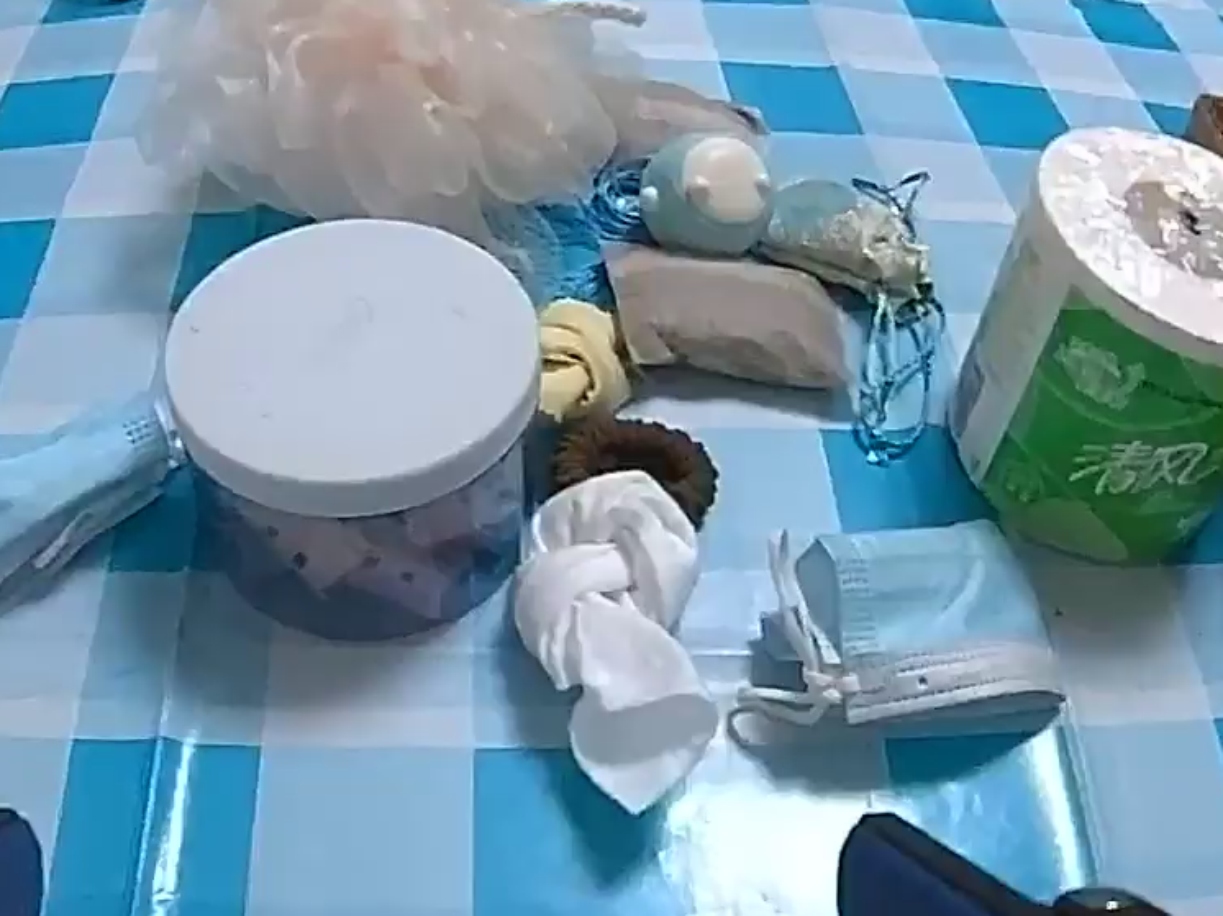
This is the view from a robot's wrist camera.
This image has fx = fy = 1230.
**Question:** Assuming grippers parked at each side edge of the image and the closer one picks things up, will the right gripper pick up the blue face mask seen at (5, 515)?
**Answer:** no

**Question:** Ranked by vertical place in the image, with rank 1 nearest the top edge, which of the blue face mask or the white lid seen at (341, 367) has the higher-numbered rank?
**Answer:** the blue face mask

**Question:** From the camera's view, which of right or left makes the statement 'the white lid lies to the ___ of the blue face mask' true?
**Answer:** right

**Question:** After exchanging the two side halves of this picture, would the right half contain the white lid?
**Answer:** yes

